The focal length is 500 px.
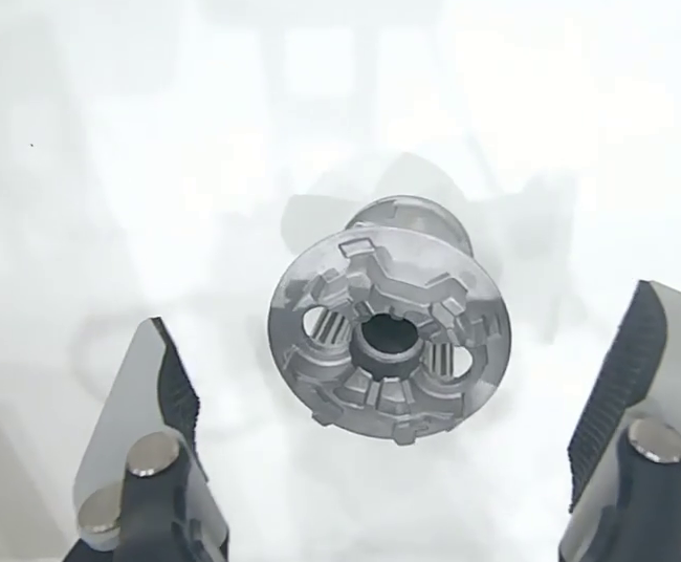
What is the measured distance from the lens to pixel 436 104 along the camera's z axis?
141mm

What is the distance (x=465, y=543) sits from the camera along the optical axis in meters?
0.212

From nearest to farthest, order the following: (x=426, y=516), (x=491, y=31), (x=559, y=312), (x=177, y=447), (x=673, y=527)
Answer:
(x=673, y=527) → (x=177, y=447) → (x=491, y=31) → (x=559, y=312) → (x=426, y=516)

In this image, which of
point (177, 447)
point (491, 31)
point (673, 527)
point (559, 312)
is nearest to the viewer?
point (673, 527)

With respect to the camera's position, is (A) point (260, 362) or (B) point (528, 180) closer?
(B) point (528, 180)

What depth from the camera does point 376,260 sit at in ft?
0.355

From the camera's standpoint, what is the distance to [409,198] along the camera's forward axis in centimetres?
15.1

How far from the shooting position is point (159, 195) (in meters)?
0.171

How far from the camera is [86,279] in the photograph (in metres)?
0.191

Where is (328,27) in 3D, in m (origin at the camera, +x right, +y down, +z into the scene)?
(-0.004, -0.068, 0.139)

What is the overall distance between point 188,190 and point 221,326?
0.049 meters

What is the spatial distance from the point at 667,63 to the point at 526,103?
0.039m

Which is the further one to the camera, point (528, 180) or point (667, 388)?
point (528, 180)

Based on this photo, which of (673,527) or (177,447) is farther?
(177,447)

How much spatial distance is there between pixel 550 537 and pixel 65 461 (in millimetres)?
207

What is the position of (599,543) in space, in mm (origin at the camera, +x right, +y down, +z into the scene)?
(34, 35, 62)

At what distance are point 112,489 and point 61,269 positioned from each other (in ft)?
0.418

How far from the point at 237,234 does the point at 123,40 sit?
0.211ft

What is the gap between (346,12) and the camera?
13.6 cm

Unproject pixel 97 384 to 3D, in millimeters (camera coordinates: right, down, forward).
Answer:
(-93, 41, 212)

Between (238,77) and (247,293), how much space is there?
0.070 m

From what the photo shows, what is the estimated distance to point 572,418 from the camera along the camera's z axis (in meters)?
0.174

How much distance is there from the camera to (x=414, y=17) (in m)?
0.133
